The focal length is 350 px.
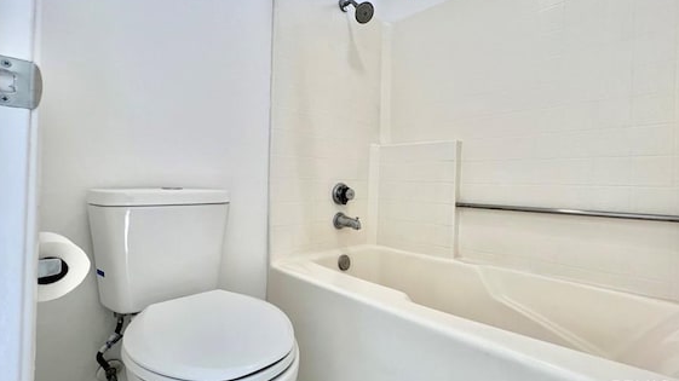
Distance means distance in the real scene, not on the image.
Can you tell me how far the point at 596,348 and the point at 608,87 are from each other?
96cm

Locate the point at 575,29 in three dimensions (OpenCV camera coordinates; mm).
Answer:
(966, -658, 1379)

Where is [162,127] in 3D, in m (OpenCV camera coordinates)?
(-0.64, -0.23, 1.32)

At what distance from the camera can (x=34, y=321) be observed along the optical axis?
46cm

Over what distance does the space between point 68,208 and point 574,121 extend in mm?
1832

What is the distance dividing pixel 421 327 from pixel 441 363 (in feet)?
0.32

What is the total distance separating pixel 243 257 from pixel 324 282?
43 centimetres

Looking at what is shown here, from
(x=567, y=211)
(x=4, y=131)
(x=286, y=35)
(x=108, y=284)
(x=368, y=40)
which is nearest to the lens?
(x=4, y=131)

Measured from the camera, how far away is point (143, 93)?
1267 mm

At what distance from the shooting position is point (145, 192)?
1121mm

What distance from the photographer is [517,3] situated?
154cm

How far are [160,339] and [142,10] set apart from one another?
1.09 meters

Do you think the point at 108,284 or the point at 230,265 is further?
the point at 230,265

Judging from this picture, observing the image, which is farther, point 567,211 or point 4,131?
point 567,211

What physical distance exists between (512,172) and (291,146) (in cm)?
102

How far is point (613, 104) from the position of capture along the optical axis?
1287 millimetres

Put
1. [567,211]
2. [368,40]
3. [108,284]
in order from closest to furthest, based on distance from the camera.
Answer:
[108,284] < [567,211] < [368,40]

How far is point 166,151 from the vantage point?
1.33 m

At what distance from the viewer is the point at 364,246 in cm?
194

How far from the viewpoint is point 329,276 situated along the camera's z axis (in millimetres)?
1364

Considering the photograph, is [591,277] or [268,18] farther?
[268,18]

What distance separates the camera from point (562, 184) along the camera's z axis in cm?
141

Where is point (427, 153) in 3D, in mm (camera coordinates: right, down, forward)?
(462, -196, 1811)
